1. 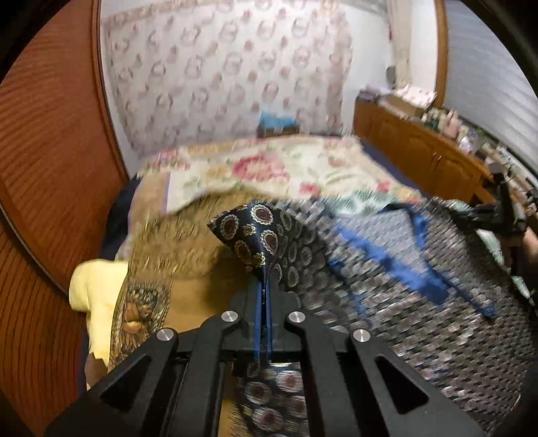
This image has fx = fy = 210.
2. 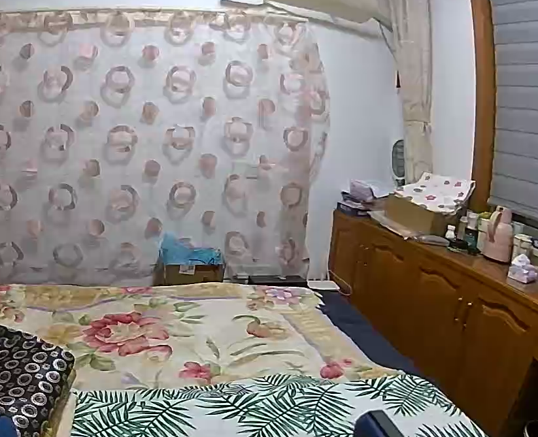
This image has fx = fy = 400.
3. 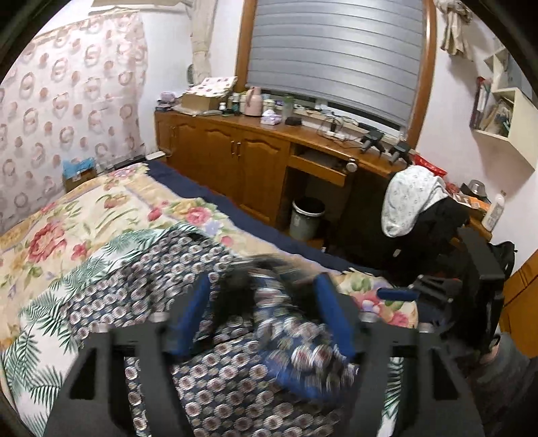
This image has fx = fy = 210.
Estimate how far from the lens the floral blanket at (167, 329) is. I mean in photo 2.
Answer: around 117.6 centimetres
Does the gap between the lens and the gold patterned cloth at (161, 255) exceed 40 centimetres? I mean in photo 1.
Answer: no
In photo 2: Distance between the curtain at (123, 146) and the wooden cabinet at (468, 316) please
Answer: around 178.9 centimetres
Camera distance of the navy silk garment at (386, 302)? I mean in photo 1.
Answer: around 18.9 centimetres
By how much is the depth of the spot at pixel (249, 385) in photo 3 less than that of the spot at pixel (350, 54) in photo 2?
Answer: 216.1 centimetres
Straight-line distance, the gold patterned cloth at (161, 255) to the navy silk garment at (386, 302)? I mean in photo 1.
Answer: around 24.5 centimetres
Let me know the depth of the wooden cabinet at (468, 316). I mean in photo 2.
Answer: around 147.2 centimetres
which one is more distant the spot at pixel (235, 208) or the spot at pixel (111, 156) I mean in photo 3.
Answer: the spot at pixel (111, 156)
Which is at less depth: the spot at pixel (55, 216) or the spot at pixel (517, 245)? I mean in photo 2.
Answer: the spot at pixel (517, 245)
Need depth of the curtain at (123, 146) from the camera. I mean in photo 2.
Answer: around 196.0 centimetres
